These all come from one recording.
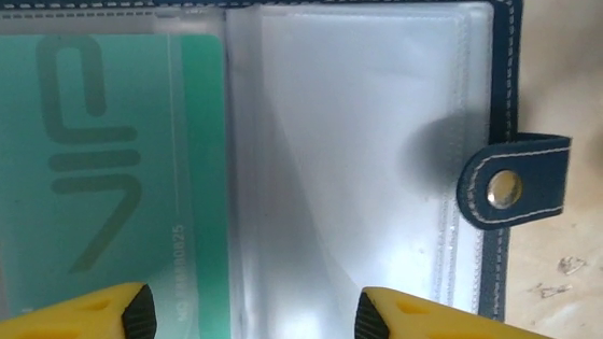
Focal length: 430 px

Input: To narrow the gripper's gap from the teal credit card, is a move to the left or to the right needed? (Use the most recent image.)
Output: left
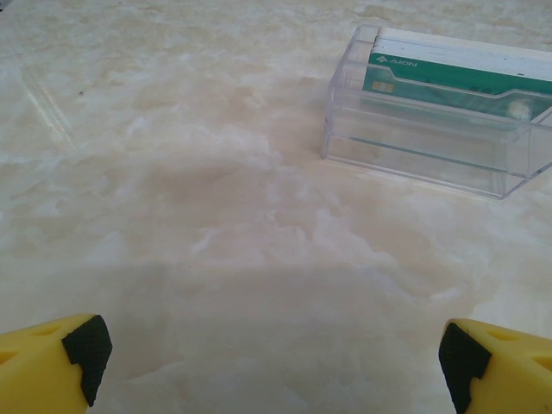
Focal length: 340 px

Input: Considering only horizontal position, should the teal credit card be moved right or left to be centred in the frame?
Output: left
